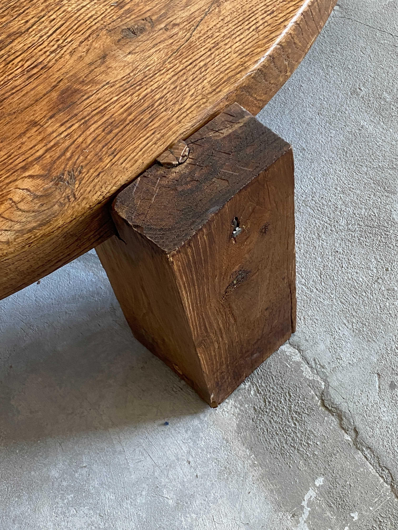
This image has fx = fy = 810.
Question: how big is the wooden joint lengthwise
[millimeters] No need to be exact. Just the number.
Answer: 370

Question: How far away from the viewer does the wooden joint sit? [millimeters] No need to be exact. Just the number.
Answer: 982

